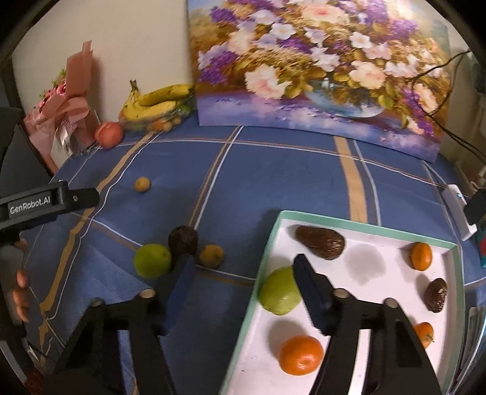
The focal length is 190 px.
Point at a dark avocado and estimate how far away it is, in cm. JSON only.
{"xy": [183, 239], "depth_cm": 18.2}
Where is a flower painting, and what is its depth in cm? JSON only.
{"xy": [319, 70], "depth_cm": 24.9}
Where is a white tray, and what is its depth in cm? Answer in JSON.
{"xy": [380, 240], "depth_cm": 17.7}
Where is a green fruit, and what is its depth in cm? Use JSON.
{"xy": [278, 293], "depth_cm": 13.7}
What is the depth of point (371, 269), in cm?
16.6
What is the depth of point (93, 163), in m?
0.37
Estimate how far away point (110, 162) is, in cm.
35.0
